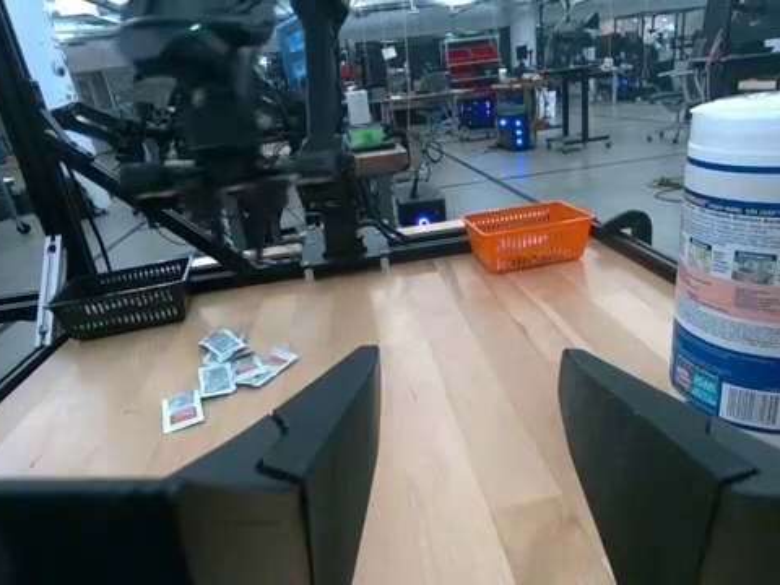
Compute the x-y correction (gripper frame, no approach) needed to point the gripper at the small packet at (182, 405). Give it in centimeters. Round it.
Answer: It's 22 cm to the left and 20 cm down.
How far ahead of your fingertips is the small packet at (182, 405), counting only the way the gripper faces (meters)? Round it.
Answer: I'd say 0.30 m.
